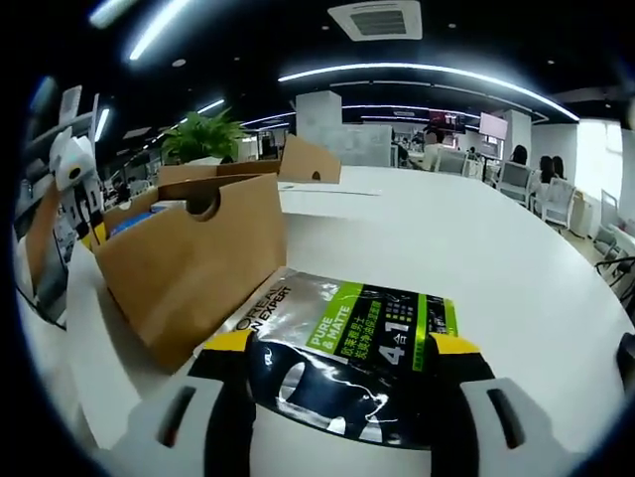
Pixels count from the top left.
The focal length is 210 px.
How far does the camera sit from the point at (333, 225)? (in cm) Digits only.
31.0
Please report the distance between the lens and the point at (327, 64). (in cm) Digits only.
284.0
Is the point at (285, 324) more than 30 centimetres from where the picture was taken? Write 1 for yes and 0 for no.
0
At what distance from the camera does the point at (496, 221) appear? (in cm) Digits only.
32.5
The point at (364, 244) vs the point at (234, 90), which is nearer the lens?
point at (364, 244)
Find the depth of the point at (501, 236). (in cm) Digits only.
26.5
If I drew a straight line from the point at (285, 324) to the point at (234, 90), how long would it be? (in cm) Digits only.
519.9
